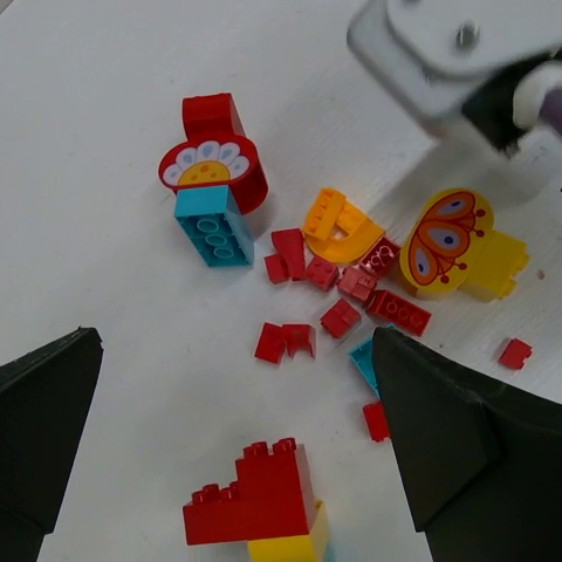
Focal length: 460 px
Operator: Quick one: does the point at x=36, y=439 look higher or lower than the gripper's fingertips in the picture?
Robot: Lower.
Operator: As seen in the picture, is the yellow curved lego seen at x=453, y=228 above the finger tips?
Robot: Yes.
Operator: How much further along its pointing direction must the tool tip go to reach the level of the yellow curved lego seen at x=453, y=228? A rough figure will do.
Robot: 10 centimeters.
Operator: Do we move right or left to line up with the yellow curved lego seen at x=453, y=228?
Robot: Right.
